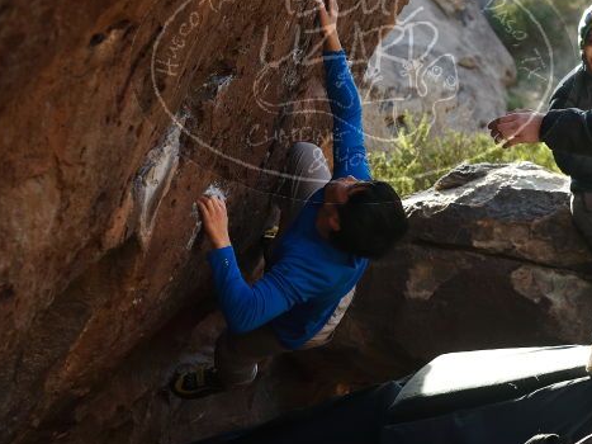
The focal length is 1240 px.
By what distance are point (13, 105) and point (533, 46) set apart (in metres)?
9.73

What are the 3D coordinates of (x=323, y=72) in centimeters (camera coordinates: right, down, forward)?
(11, -61, 507)

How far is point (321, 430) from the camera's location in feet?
18.5

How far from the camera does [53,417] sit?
4831 mm

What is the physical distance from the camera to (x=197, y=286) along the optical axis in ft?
17.1

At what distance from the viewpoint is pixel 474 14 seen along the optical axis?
45.5 feet

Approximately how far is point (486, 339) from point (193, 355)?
5.25 feet

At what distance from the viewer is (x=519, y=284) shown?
651 cm

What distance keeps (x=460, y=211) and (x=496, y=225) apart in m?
0.21

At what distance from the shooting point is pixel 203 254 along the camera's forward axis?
16.3ft

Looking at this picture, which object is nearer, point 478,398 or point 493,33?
point 478,398

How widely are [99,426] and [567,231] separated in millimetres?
2643

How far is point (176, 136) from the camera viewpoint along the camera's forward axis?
165 inches

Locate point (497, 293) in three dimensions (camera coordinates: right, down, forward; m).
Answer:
(1.08, 0.38, 6.59)

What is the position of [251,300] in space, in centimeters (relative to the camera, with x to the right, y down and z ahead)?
(-16, 29, 462)

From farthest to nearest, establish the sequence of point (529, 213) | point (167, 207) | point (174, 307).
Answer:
point (529, 213), point (174, 307), point (167, 207)

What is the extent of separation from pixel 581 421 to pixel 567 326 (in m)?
1.75

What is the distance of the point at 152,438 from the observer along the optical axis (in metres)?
6.10

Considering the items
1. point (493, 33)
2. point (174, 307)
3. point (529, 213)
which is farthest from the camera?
point (493, 33)

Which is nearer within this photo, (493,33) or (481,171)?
(481,171)

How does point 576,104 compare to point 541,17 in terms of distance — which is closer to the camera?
point 576,104

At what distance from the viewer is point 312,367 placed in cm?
724

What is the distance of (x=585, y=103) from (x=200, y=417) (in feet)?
8.82
